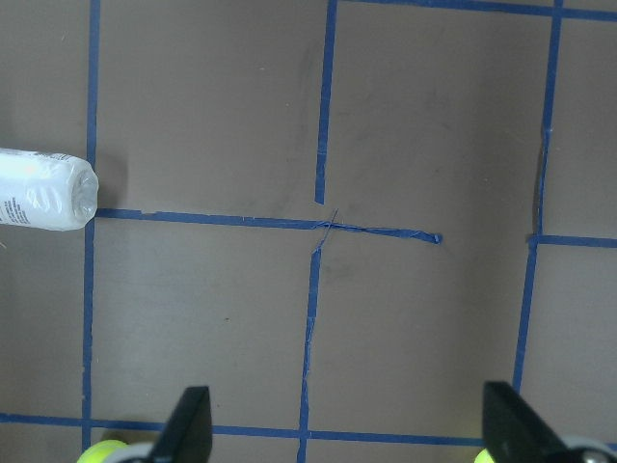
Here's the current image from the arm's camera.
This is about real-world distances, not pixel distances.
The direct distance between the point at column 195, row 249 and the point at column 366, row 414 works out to 27 centimetres.
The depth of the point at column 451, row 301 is 50 centimetres.
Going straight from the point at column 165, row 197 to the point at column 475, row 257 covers 34 centimetres.
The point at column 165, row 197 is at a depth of 48 centimetres.
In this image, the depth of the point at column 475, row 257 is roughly 49 centimetres.
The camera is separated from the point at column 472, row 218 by 48 centimetres.
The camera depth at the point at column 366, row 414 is 51 centimetres.
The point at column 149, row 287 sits 49 centimetres from the camera.
